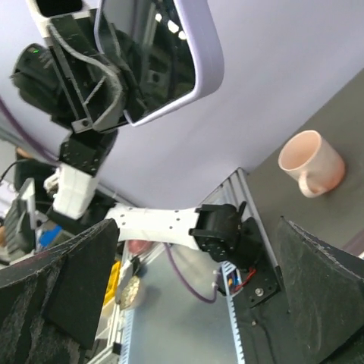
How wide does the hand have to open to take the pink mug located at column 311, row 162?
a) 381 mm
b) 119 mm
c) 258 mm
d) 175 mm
b
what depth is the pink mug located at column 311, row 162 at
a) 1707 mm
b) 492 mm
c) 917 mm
b
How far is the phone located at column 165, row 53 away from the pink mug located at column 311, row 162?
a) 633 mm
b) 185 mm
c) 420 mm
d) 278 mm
c
